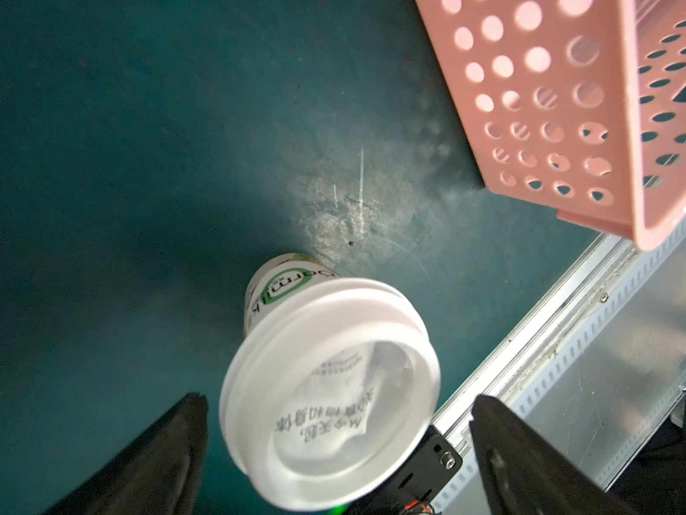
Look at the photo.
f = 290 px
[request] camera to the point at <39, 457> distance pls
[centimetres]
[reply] Depth: 12.9 cm.
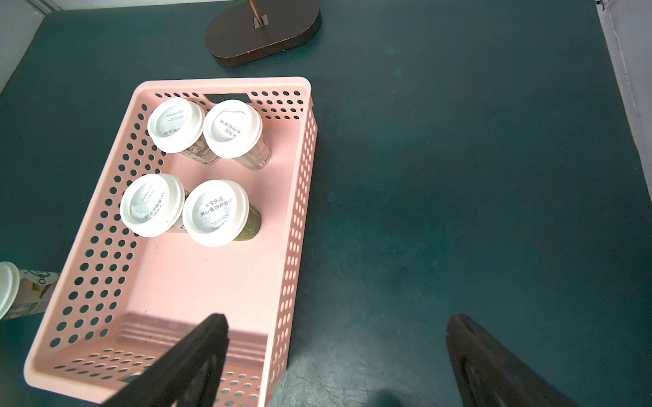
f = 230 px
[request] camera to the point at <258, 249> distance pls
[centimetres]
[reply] Depth: 31.5 cm.
